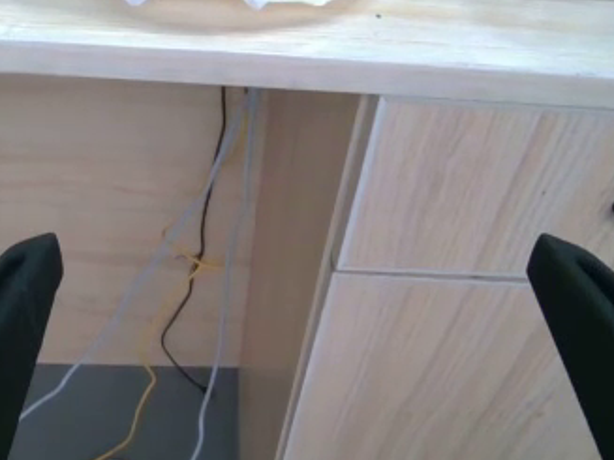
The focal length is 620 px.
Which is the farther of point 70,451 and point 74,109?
point 70,451

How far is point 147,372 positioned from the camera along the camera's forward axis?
3.965 feet

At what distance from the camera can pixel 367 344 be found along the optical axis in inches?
18.67

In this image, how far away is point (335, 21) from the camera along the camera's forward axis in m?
0.347

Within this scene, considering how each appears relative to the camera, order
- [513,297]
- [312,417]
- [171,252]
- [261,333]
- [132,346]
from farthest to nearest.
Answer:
[132,346]
[171,252]
[261,333]
[312,417]
[513,297]

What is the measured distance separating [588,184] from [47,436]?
103.4cm

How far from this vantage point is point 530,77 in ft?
1.153

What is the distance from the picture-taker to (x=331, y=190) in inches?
16.67

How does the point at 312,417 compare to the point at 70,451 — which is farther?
the point at 70,451

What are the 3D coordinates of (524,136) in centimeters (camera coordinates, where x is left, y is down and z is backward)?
(-12.5, -5.4, -38.3)

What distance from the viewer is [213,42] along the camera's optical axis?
0.321 meters

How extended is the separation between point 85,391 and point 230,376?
0.940ft

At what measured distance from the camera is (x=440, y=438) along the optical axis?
0.579 metres

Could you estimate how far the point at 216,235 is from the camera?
1014 millimetres

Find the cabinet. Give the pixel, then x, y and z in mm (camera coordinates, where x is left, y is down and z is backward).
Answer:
(479, 192), at (-107, -23, -410)

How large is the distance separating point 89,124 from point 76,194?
0.133m

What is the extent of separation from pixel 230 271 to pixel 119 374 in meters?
0.346

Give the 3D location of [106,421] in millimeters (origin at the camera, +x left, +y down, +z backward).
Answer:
(387, 366, -1129)
